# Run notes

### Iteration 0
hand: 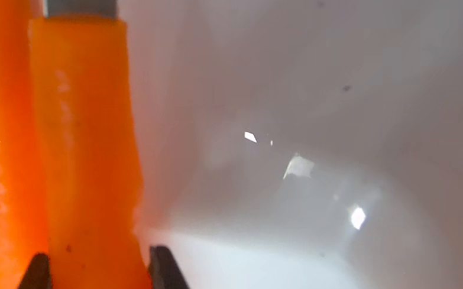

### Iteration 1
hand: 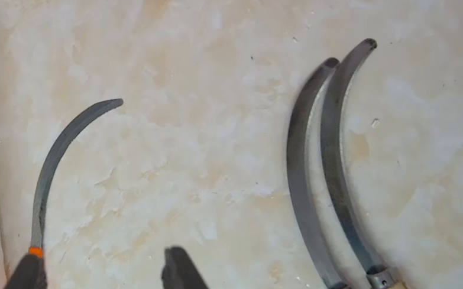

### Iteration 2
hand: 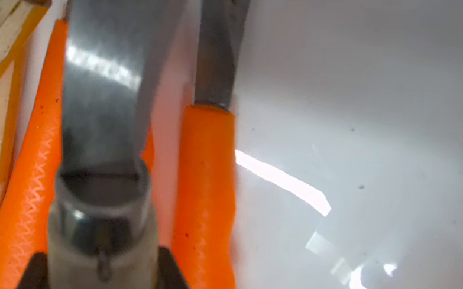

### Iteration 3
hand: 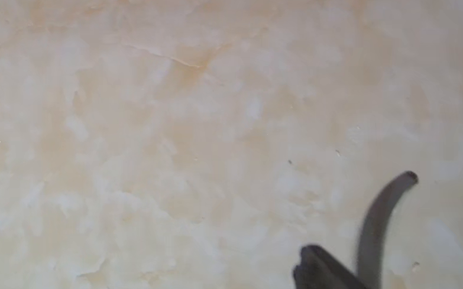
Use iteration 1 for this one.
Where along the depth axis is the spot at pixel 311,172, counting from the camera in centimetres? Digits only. 37.7
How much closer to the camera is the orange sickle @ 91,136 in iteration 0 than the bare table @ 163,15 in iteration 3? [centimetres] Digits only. 30.2
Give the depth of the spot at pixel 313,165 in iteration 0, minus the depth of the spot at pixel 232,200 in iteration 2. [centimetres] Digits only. -4.5
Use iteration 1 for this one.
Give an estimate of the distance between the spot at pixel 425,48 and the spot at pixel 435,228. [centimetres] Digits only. 12.6
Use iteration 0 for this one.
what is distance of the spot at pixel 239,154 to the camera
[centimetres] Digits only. 9.8
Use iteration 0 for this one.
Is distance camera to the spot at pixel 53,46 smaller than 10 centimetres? Yep.
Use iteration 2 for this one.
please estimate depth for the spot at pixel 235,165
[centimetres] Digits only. 14.3
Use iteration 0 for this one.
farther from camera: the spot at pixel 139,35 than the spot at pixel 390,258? Nope.
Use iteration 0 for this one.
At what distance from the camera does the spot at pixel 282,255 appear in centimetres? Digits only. 11.2
